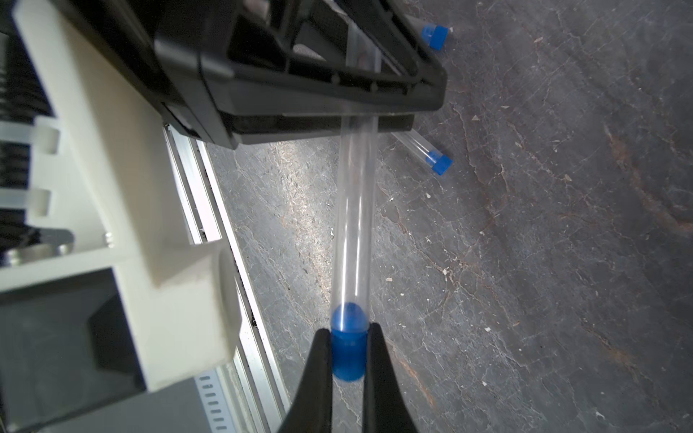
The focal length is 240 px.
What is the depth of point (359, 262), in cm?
9.1
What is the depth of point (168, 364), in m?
0.056
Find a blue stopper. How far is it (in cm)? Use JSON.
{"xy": [349, 355], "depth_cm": 8.5}
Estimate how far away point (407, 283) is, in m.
0.247
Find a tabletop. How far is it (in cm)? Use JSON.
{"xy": [524, 262], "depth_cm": 22.1}
